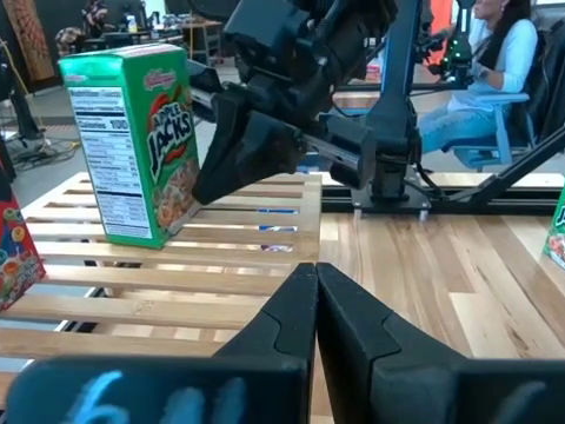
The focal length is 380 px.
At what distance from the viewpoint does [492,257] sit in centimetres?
52.2

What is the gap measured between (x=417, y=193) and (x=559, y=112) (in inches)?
72.73

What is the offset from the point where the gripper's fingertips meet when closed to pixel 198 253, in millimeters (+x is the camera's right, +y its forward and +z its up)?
(-66, 145, -8)

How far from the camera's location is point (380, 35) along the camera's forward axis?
0.345 m

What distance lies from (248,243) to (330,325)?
0.611 feet

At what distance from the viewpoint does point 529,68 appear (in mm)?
1840

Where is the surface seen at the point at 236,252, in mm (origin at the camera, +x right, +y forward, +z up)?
(-31, 255, -27)

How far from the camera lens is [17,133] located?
369.5cm

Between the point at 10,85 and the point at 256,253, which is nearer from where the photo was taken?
the point at 256,253

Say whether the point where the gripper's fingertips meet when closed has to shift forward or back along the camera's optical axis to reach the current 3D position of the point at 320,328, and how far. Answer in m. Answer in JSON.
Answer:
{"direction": "back", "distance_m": 0.021}

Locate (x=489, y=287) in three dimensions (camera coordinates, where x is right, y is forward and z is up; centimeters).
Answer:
(25.6, 46.7, -9.4)

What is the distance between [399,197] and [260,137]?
1.384ft

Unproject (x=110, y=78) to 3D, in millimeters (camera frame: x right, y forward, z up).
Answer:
(-97, 213, 75)

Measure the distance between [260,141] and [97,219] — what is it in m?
0.146

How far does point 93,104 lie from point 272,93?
0.399 feet

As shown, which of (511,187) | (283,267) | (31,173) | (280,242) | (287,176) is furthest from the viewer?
(31,173)

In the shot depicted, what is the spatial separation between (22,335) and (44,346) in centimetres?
1.8

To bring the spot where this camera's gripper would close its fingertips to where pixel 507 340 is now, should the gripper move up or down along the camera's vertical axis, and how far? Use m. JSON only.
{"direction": "down", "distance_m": 0.115}

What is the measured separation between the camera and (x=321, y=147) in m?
0.279

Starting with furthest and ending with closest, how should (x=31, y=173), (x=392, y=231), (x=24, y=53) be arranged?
(x=24, y=53), (x=31, y=173), (x=392, y=231)

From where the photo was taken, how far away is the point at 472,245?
1.809 feet

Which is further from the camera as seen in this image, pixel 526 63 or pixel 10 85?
pixel 10 85

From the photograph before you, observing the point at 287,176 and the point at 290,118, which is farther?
the point at 287,176

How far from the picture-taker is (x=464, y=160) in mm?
2148

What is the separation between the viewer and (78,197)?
34.7 centimetres

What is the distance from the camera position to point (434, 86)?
171.4cm

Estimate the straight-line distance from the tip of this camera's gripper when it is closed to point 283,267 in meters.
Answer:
0.132
